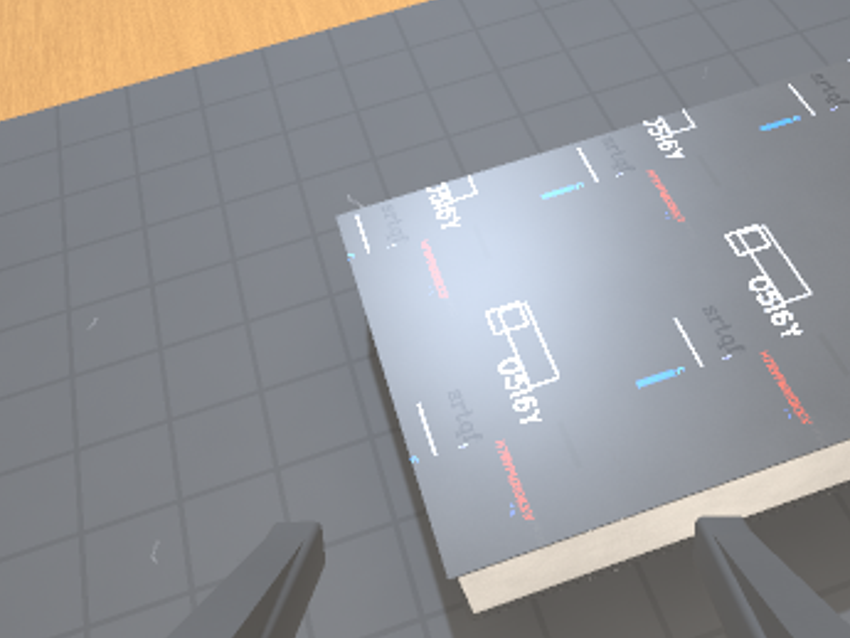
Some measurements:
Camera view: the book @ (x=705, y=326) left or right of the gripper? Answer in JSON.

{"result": "right"}

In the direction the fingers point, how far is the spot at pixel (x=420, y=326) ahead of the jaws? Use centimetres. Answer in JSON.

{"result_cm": 8.9}

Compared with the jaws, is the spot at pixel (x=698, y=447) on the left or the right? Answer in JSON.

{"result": "right"}

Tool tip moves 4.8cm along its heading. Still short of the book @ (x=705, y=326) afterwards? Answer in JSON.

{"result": true}

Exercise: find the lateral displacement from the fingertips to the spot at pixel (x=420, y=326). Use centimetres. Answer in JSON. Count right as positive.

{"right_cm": -2.3}

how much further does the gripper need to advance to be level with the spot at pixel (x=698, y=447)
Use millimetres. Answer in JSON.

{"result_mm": 54}

